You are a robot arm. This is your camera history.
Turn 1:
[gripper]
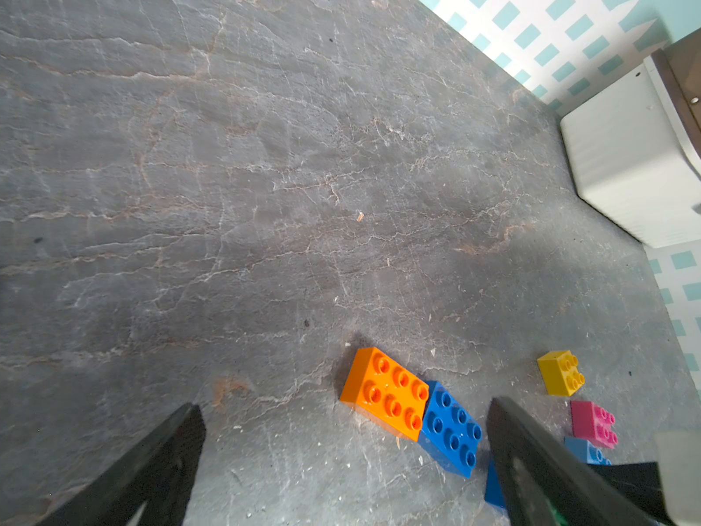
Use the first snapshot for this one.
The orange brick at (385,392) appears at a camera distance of 174 mm.
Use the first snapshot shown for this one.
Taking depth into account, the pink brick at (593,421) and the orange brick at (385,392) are 251 mm apart.
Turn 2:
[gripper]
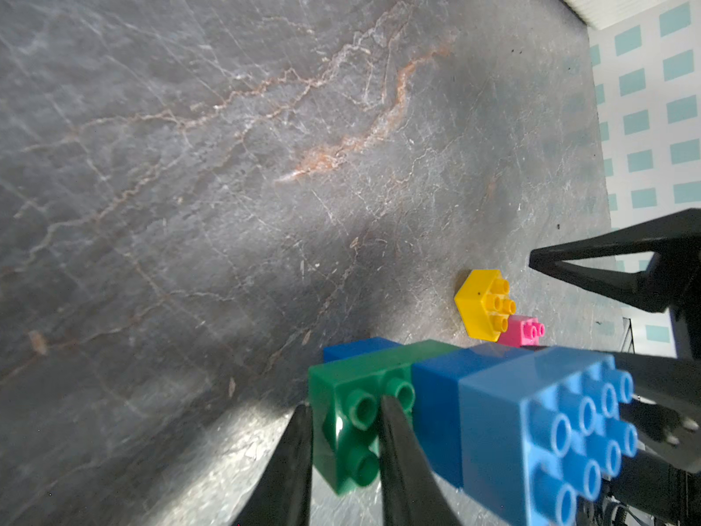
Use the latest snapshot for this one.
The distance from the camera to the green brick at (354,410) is 88 mm.
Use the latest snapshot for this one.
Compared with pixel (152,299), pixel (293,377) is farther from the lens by 30 mm.
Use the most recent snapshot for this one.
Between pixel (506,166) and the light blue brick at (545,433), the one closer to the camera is the light blue brick at (545,433).
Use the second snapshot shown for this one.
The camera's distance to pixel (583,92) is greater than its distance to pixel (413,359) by 327 mm.
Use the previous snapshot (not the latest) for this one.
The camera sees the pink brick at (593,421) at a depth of 291 mm.
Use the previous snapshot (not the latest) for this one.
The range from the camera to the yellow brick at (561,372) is 285 mm.
